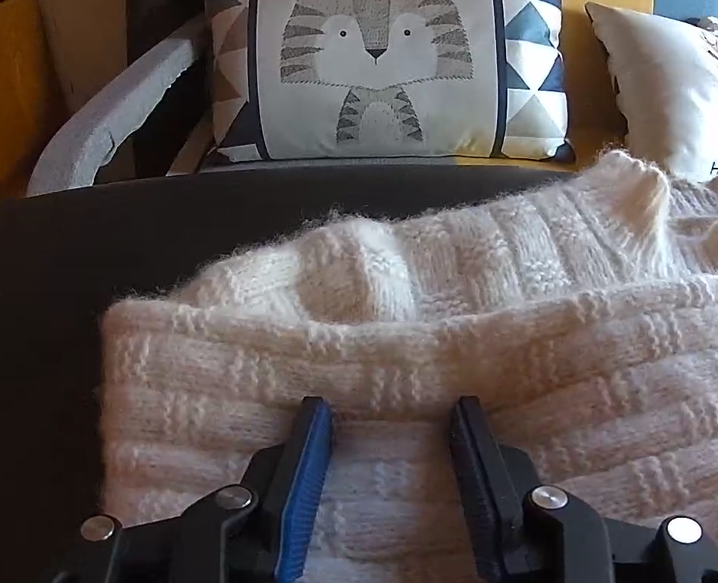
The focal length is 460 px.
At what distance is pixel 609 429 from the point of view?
9.8 cm

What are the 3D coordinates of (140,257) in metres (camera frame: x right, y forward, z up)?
(-0.110, 0.212, 0.017)

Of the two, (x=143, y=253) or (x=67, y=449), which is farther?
(x=143, y=253)

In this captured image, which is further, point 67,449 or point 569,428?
point 67,449

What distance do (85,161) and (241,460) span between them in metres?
0.367

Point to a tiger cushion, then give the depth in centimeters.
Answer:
(384, 57), 53.7 centimeters

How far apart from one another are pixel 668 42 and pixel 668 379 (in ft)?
2.213

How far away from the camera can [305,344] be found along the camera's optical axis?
119 mm

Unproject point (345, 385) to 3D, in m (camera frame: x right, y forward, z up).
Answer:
(-0.003, 0.114, -0.023)

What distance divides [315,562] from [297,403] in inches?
1.58

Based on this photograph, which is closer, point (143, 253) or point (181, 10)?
point (143, 253)

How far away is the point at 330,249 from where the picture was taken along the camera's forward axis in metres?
0.158

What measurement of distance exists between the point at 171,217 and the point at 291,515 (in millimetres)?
198

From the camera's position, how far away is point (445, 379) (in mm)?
112

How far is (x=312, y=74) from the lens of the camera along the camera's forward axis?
54.7 cm

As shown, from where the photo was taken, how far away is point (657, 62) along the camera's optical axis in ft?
1.662

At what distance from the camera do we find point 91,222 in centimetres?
23.7

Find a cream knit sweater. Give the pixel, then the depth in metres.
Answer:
[587, 364], 0.108 metres

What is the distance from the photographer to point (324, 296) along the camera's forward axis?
14.6 centimetres
